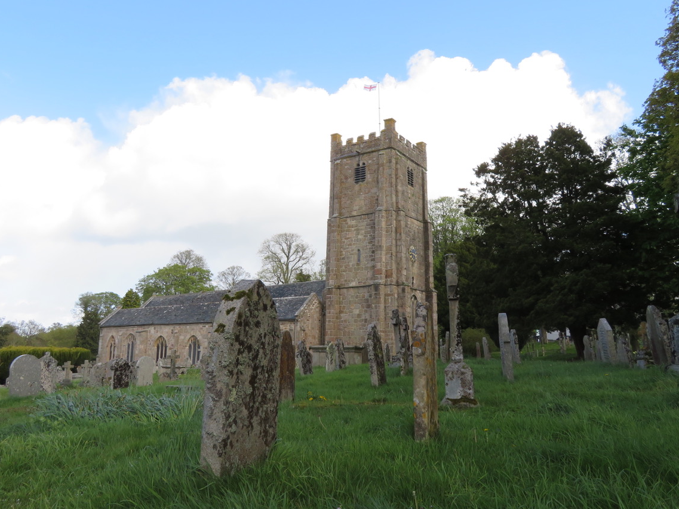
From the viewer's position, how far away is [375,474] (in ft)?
10.1

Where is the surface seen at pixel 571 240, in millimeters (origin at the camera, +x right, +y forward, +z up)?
(9874, 19108, 616)

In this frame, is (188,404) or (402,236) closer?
(188,404)

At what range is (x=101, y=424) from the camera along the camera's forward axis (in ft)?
16.6

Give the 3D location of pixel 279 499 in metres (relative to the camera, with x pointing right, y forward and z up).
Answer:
(-0.36, 2.71, -1.48)

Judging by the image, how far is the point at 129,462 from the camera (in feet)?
12.0

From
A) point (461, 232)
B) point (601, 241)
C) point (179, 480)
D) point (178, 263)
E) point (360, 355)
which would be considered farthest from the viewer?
point (178, 263)

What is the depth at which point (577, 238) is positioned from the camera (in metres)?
19.3

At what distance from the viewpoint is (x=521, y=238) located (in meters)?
20.0

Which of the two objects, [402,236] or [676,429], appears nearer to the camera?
[676,429]

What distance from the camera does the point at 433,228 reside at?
140 ft

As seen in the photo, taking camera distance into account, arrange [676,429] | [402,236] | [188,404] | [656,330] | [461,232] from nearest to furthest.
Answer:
[676,429], [188,404], [656,330], [402,236], [461,232]

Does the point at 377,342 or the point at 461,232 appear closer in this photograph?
the point at 377,342

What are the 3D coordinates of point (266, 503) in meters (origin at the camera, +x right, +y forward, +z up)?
(-0.44, 2.68, -1.49)

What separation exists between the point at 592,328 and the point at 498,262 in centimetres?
559

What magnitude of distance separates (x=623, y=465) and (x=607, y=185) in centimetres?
2042

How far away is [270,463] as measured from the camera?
3308 mm

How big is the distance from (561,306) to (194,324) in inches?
988

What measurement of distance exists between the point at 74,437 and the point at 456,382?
192 inches

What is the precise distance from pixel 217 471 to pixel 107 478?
3.01 feet

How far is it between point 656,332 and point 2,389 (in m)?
21.4

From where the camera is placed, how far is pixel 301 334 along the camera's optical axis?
1166 inches

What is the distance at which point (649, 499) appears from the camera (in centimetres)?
237
